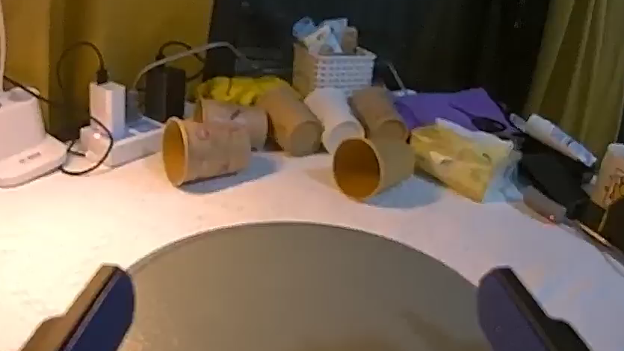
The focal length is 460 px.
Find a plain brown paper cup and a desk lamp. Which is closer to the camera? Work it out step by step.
Plain brown paper cup: at (294, 126), depth: about 56.5 cm
Desk lamp: at (16, 146), depth: about 45.0 cm
Depths: 45.0 < 56.5
Answer: desk lamp
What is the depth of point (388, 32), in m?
1.03
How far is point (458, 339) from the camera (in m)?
0.31
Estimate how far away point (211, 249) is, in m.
0.38
